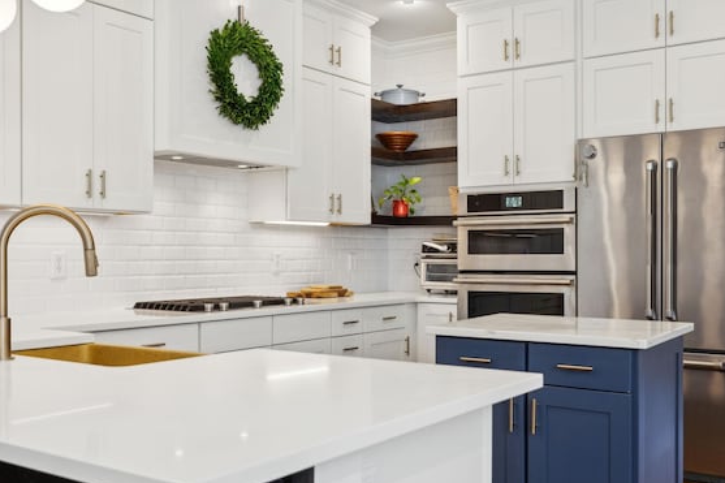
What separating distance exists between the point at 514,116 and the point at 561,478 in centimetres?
270

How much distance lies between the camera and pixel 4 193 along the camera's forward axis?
3.18m

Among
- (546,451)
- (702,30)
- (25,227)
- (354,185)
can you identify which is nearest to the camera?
(546,451)

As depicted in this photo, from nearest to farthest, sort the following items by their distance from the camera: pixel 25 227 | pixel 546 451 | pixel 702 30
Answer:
pixel 546 451 → pixel 25 227 → pixel 702 30

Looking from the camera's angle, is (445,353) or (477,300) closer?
(445,353)

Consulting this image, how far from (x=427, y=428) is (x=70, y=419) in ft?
2.04

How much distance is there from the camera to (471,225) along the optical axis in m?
5.02

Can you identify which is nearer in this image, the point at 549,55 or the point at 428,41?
the point at 549,55

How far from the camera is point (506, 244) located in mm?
4886

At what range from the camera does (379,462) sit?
131cm

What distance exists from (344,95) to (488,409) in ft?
12.5

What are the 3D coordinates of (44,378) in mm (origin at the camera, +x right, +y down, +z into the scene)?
(-662, 285, 1632)

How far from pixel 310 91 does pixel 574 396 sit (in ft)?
9.24

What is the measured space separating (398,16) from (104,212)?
2.63m

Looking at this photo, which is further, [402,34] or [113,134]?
[402,34]

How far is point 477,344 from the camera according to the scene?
298cm

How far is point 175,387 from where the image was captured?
4.94ft

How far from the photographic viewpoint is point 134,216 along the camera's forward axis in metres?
4.14

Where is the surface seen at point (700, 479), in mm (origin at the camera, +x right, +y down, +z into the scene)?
(1797, 1265, 4144)

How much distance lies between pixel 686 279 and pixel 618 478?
186 cm

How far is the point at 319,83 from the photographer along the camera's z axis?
196 inches

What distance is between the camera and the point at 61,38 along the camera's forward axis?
341 centimetres

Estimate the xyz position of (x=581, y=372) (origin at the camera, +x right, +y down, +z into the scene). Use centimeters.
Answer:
(77, 46, 276)
